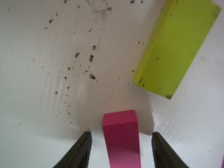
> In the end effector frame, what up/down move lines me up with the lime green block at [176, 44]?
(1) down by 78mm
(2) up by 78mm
2
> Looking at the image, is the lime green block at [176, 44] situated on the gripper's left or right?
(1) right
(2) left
1
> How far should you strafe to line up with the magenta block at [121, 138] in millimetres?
left by 1mm
